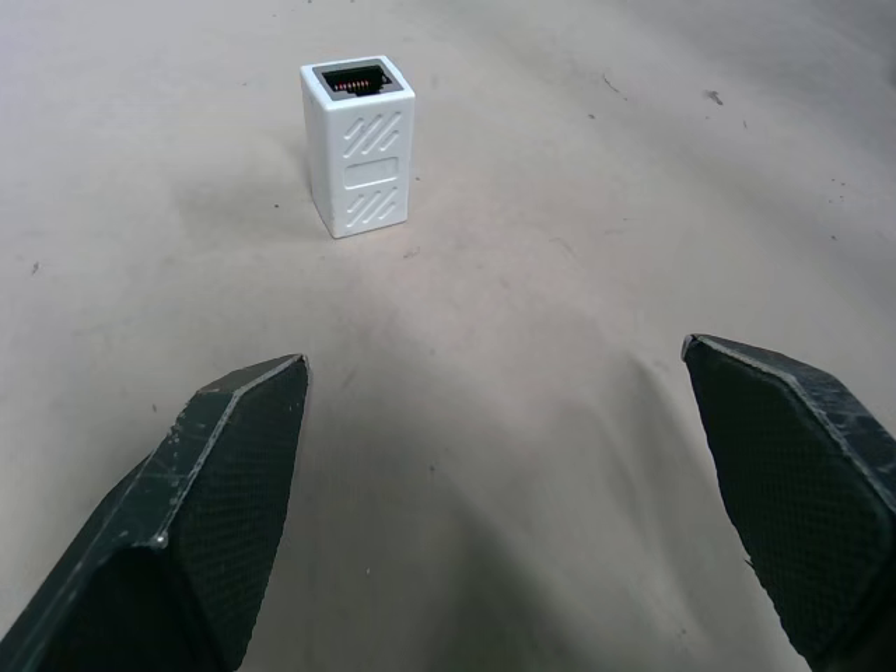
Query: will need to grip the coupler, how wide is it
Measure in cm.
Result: 2.4
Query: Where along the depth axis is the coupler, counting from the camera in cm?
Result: 12.0
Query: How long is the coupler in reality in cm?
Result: 3.8
